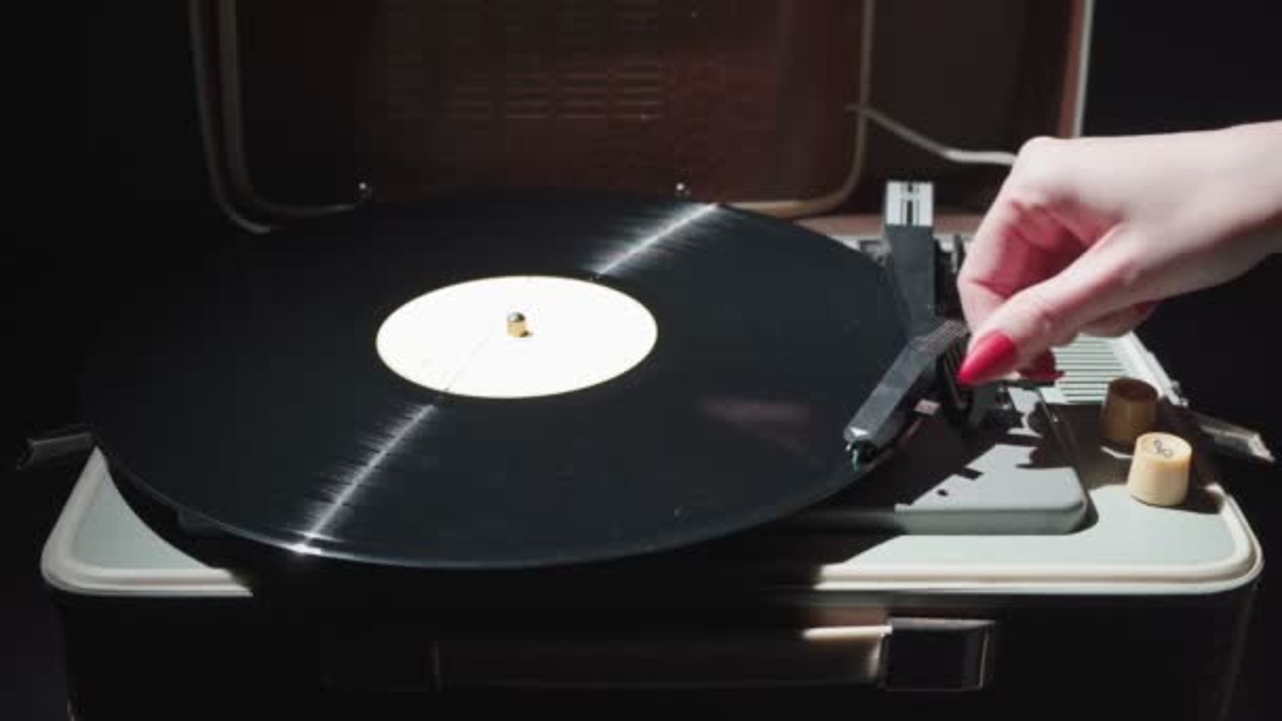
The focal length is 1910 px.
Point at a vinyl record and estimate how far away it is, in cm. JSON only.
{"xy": [496, 380], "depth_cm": 68.9}
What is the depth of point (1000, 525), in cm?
60.5
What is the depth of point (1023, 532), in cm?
60.5
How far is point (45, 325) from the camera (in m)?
0.891
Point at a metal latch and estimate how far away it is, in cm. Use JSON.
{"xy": [937, 654], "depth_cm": 58.8}
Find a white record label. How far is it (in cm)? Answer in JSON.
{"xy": [509, 355], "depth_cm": 71.1}
